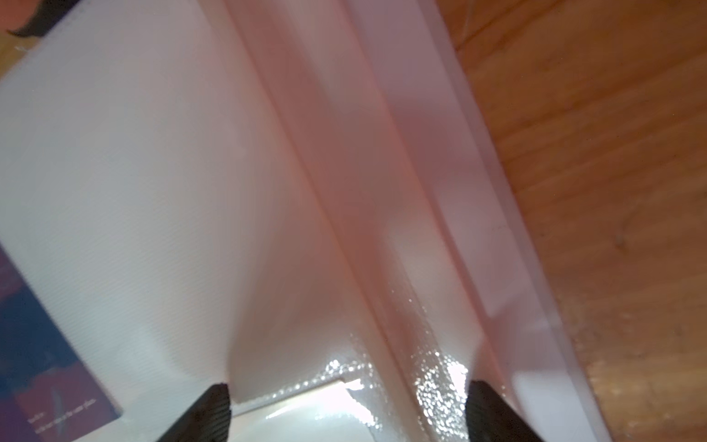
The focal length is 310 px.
[request] Camera-to-spot at (562, 55) range, in centimeters?
[reply] 8.4cm
[request] depth from camera for the spot at (565, 2)
Give it in centimeters.
[reply] 8.2cm
[request] the depth at the spot at (447, 336), in centimeters?
[reply] 10.5cm
[request] How far away does the spot at (427, 288) sit from the point where this was shot, in centimeters?
[reply] 10.4cm
[request] How far from the camera would you say the spot at (144, 53) is, in centimeters?
[reply] 9.8cm
[request] How big is the depth gap between the spot at (327, 415) and the spot at (558, 308), in centimeters?
[reply] 2.0cm
[request] Please give distance of the spot at (327, 415) from the spot at (565, 2). Give it in centimeters.
[reply] 14.3cm
